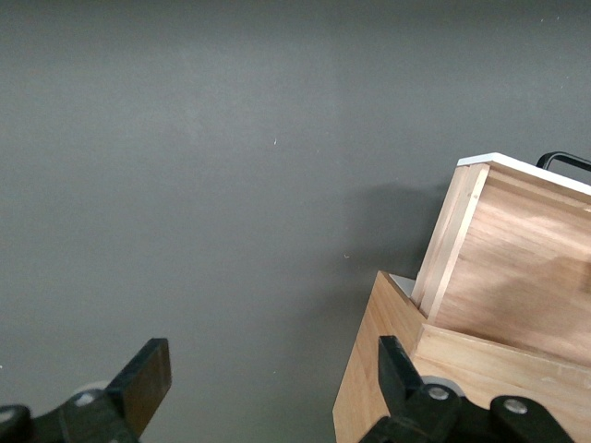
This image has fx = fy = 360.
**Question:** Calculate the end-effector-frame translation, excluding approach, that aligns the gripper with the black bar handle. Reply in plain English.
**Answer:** Shift it 30.2 cm right and 11.9 cm up.

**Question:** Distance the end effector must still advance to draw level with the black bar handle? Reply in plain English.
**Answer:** 24.4 cm in the pointing direction.

